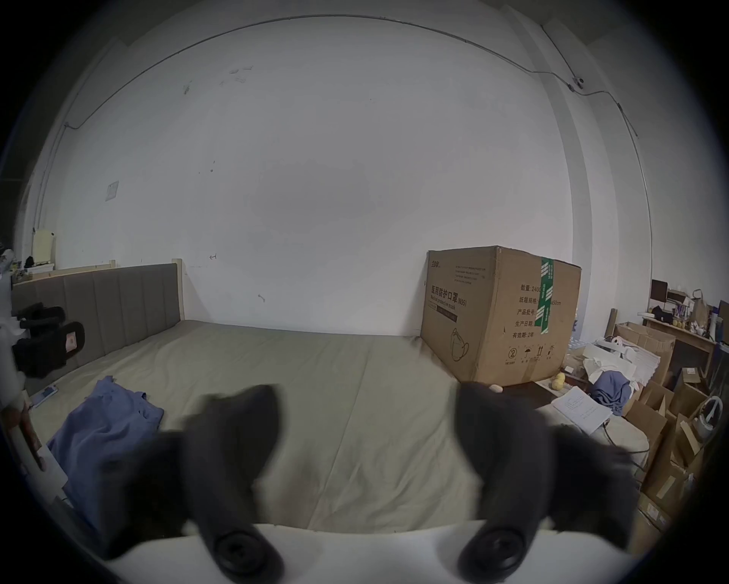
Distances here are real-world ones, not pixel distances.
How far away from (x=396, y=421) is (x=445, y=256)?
0.758 m

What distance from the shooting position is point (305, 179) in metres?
1.064

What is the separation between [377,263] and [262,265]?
2.113ft

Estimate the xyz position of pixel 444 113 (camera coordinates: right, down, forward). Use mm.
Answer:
(534, -1183, 1046)

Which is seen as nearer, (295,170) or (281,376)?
(281,376)

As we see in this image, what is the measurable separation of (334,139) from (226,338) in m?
1.221

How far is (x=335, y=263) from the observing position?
114.9cm

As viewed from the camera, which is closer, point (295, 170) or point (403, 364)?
point (403, 364)

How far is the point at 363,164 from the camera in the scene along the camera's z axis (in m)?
1.077

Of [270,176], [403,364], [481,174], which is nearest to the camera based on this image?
[403,364]

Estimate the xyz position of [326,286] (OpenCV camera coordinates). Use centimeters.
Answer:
(-20.6, -3.3, 116.3)

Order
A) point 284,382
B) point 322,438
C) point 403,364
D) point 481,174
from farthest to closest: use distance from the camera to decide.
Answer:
1. point 481,174
2. point 403,364
3. point 284,382
4. point 322,438

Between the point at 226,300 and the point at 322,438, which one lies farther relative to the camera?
the point at 226,300

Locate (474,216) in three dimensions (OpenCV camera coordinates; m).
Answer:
(0.676, -0.468, 1.164)

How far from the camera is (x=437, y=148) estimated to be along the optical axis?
108.7 centimetres

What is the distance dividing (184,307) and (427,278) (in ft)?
5.071

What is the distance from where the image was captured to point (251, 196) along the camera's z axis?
104.8 cm

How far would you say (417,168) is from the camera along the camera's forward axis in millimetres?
1102

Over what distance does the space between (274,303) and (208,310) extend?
46.2 cm

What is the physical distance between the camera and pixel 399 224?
1.148 metres

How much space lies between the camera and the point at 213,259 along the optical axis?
1.077m

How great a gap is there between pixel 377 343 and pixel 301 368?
445mm

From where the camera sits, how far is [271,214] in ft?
3.534
